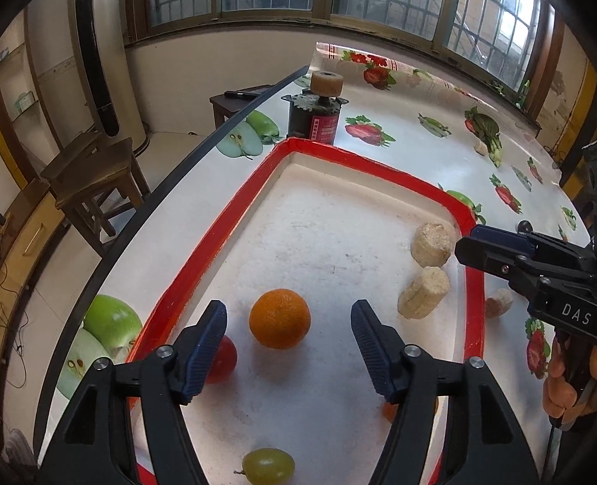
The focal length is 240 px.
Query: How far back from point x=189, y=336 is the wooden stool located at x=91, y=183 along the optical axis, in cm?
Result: Just about 50.9 centimetres.
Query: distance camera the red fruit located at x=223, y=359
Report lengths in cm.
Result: Maybe 11.3 centimetres.
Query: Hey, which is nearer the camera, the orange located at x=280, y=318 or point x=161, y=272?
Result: The orange located at x=280, y=318 is closer.
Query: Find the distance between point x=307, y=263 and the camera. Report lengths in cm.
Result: Around 17.3 centimetres.
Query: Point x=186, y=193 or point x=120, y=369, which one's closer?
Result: It looks like point x=120, y=369 is nearer.
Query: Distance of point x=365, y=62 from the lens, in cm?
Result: 33.8 centimetres or so.
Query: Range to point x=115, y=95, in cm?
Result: 97.5 centimetres.
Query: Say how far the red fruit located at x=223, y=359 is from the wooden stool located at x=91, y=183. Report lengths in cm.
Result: I get 89.8 centimetres.
